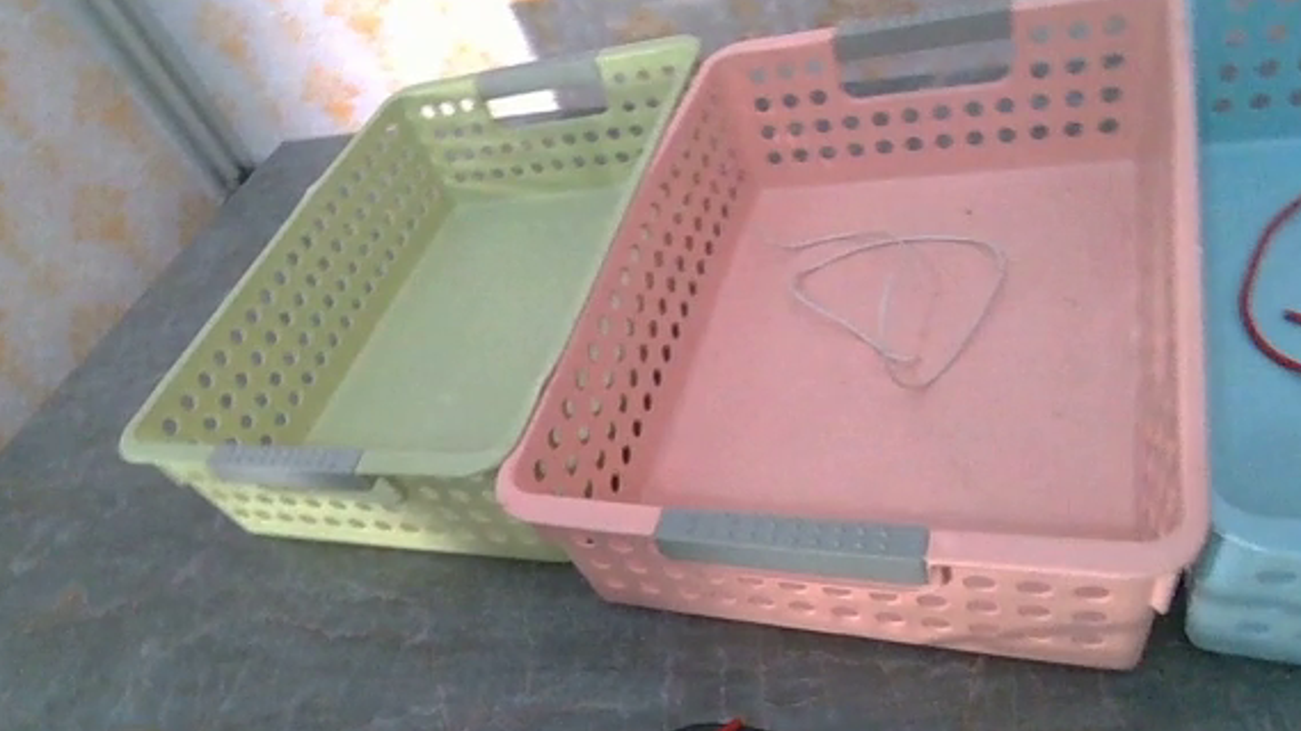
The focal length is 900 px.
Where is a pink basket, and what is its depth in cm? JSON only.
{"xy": [725, 460], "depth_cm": 38.5}
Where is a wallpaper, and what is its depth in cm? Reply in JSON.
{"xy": [44, 206], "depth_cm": 68.0}
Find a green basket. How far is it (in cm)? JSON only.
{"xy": [348, 400], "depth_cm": 49.8}
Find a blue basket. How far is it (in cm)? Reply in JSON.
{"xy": [1274, 14], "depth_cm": 36.9}
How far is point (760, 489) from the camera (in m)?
0.369
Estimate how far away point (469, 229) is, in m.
0.574
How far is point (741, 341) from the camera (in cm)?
42.9
